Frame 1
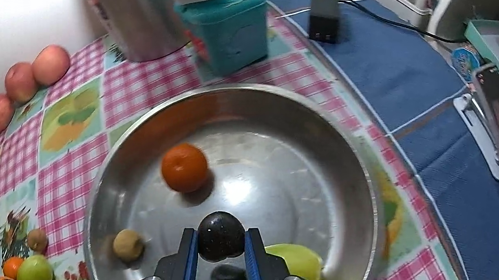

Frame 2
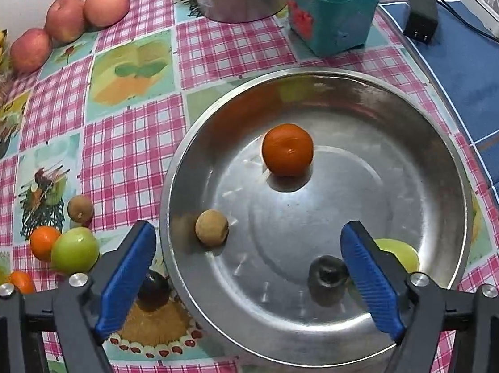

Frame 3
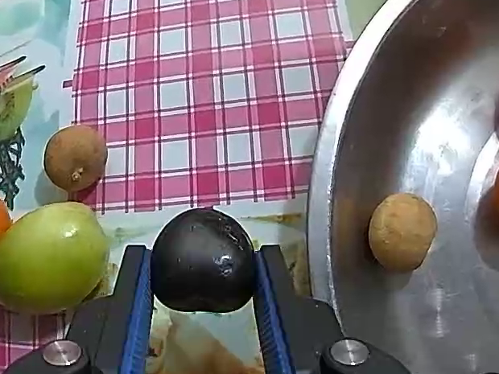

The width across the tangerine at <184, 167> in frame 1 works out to 39 millimetres.
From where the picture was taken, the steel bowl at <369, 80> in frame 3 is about 161 millimetres away.
